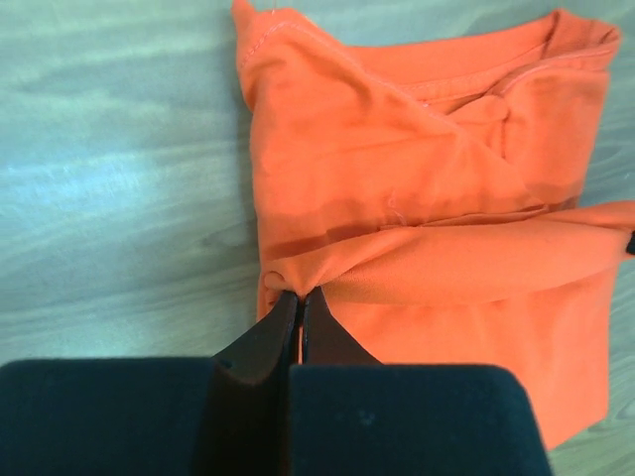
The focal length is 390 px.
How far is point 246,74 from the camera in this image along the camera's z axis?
0.16 m

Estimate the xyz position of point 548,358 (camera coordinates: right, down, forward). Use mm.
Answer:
(132, 67, 223)

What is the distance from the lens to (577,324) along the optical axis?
0.756 ft

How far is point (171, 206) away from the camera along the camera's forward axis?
0.549 feet

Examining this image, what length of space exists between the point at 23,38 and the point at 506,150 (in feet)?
0.73

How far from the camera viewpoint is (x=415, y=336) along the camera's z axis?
199 mm

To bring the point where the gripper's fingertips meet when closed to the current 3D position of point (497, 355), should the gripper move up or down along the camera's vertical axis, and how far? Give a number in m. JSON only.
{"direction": "down", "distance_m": 0.044}

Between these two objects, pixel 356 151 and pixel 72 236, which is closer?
pixel 72 236

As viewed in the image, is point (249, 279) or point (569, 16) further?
point (569, 16)

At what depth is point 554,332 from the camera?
0.22 meters

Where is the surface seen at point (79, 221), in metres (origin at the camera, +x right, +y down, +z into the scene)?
(-0.098, -0.009, 0.157)

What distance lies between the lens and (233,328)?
0.19m

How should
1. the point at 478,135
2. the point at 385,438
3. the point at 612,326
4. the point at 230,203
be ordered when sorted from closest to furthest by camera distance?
1. the point at 385,438
2. the point at 230,203
3. the point at 478,135
4. the point at 612,326

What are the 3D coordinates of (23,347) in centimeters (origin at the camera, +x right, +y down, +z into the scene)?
(-12.3, 4.4, 16.0)

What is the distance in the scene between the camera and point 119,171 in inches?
6.23

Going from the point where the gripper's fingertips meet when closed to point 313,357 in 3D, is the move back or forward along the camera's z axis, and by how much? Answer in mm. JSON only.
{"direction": "back", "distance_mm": 70}

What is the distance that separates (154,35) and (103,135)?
0.04 m

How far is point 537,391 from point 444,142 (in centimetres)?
15.5

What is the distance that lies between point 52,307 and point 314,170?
0.13m

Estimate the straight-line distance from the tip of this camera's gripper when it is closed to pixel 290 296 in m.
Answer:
0.02

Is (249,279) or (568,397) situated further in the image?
(568,397)

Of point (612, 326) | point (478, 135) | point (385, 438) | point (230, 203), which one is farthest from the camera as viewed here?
point (612, 326)

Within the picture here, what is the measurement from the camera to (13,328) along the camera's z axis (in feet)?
0.52

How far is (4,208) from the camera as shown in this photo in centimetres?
14.8

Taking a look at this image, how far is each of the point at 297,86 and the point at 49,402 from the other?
6.04 inches

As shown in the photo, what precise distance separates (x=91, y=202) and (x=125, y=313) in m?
0.05

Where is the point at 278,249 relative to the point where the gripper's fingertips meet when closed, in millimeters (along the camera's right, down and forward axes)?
(-12, -16, 23)
